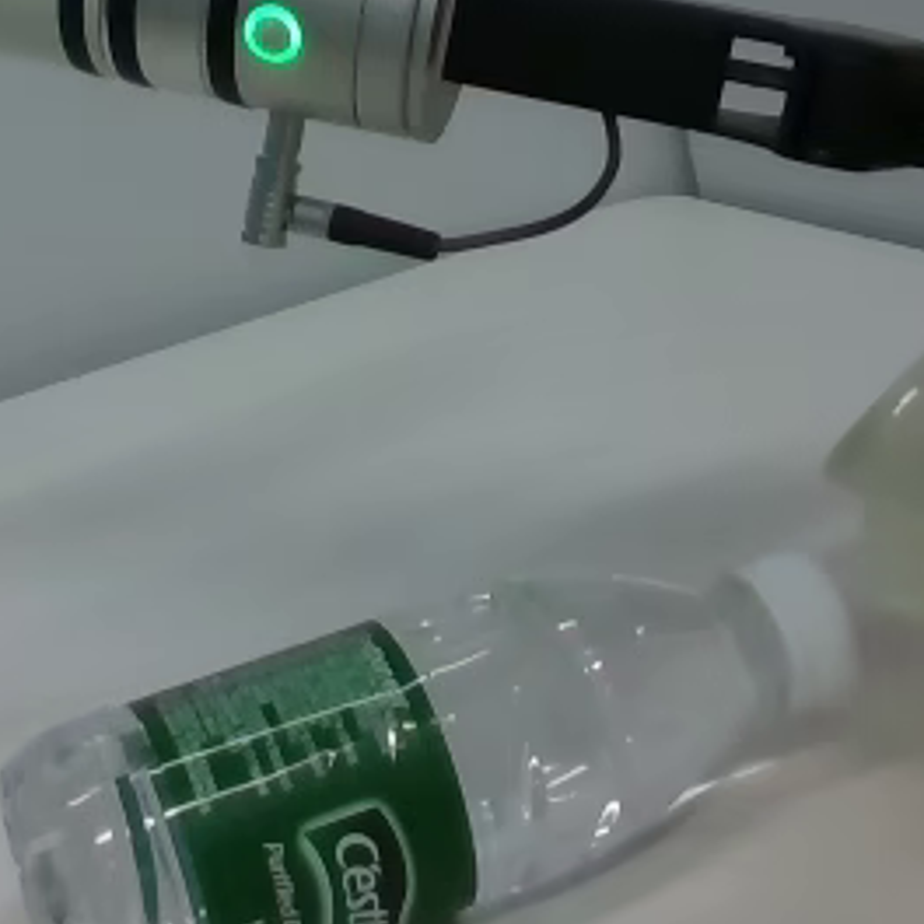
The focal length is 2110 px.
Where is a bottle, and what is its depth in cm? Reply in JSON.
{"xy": [236, 834], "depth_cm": 39.5}
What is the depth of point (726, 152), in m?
0.908
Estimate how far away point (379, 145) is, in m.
0.908
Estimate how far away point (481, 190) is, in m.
0.926
